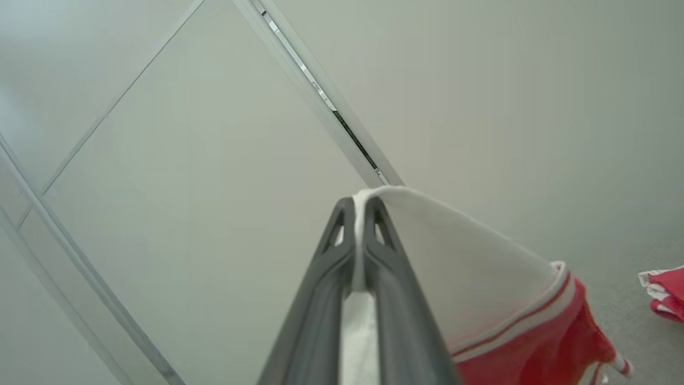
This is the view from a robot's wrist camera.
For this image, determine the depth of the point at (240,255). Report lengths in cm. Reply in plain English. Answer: 91.6cm.
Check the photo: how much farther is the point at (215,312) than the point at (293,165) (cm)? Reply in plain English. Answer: Close to 18.6cm.
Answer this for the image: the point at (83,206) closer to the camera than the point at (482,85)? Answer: no
